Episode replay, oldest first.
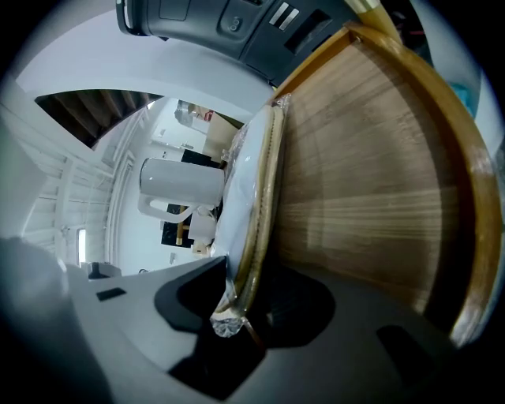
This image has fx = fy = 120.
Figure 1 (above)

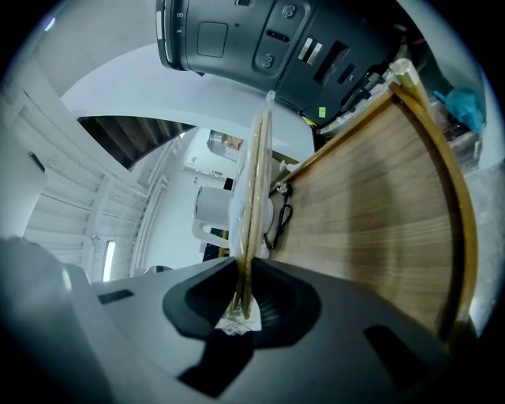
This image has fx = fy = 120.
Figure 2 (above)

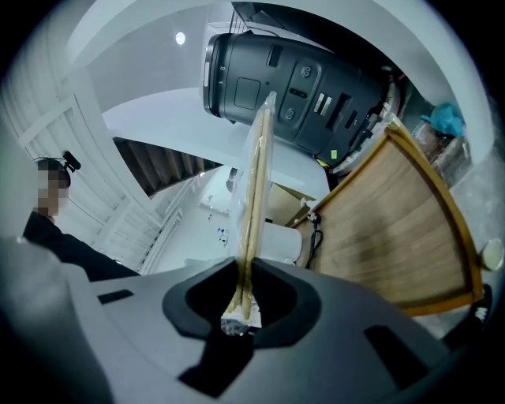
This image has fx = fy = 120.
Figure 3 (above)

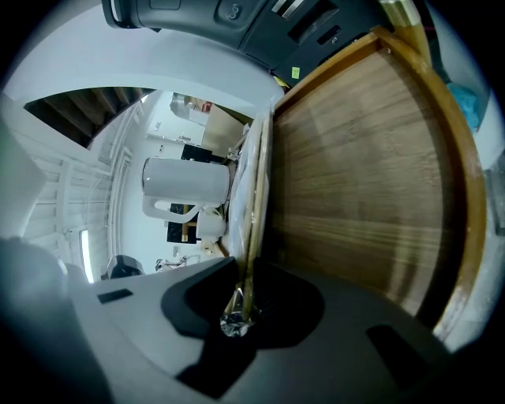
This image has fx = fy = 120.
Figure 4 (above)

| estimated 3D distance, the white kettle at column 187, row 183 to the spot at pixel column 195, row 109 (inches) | 46.5 |
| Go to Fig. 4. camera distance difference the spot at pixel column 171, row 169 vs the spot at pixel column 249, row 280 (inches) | 7.9 |
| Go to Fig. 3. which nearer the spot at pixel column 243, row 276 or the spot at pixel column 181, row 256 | spot at pixel column 243, row 276 |
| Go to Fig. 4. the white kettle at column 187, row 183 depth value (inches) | 12.6 |
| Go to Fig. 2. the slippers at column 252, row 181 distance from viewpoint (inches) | 4.2 |
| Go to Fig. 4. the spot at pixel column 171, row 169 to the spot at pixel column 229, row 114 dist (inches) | 18.3 |
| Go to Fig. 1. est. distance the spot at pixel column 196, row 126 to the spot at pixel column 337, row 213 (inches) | 61.5 |
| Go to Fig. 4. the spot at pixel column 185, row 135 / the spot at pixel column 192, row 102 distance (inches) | 88.9 |
